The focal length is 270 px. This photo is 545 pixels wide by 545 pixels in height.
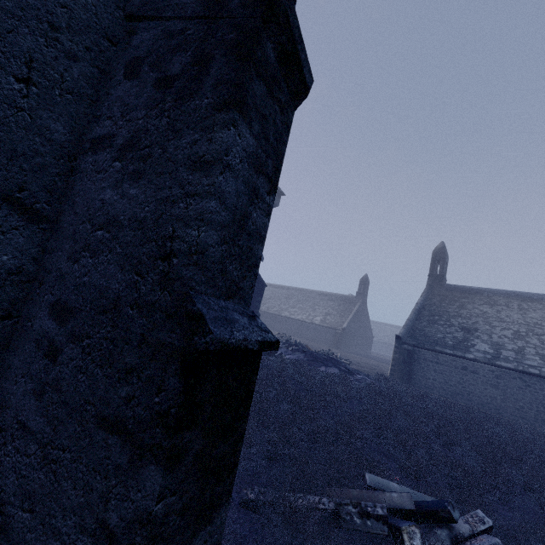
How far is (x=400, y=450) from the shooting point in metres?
6.02

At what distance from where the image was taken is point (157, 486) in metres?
1.02

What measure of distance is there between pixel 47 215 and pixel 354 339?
45812mm

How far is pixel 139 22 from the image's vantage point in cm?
175

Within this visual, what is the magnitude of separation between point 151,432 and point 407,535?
3296 mm

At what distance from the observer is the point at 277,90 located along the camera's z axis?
1.70 meters

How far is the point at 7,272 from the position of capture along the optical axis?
1471mm

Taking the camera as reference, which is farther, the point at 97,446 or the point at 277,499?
the point at 277,499

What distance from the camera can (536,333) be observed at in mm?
18094

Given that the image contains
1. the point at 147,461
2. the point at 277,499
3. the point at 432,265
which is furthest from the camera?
the point at 432,265

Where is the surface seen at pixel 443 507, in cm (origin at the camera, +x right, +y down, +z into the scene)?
(204, 280, 325)

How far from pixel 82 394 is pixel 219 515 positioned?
921 millimetres

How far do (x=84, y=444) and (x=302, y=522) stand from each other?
3.05 meters

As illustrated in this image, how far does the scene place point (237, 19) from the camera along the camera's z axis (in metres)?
1.47

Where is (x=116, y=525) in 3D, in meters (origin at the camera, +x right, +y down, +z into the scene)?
(-0.60, 0.97, 1.04)

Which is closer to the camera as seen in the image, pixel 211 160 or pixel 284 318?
pixel 211 160

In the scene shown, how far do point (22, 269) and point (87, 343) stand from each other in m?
0.65

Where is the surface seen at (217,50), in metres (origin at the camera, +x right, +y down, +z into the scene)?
(-0.29, -1.19, 1.46)

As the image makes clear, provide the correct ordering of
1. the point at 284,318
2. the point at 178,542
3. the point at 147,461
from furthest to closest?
1. the point at 284,318
2. the point at 178,542
3. the point at 147,461

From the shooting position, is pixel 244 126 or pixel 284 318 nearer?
pixel 244 126

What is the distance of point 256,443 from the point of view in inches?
169

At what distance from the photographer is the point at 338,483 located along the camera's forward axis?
11.8ft

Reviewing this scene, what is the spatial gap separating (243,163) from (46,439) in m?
1.63
